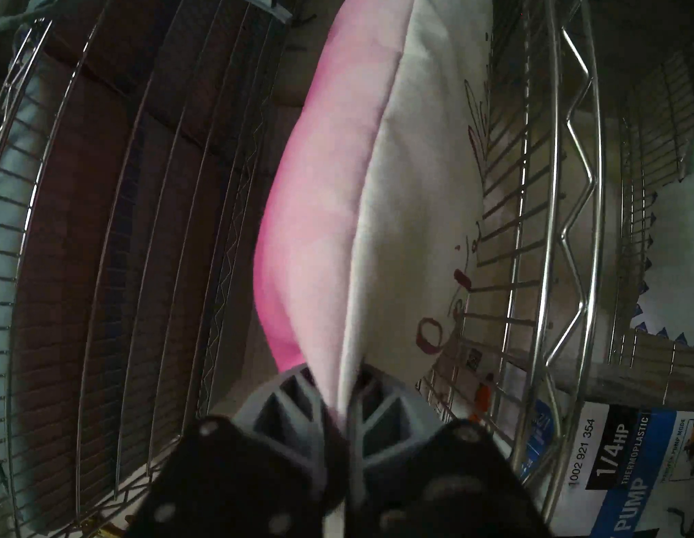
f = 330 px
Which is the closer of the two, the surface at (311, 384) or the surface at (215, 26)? surface at (311, 384)
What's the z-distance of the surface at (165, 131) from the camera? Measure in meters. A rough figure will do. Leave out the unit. 0.39
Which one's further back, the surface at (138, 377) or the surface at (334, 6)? surface at (334, 6)
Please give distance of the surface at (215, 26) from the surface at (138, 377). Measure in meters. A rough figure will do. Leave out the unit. 0.50
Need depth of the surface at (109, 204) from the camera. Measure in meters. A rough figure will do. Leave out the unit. 0.32
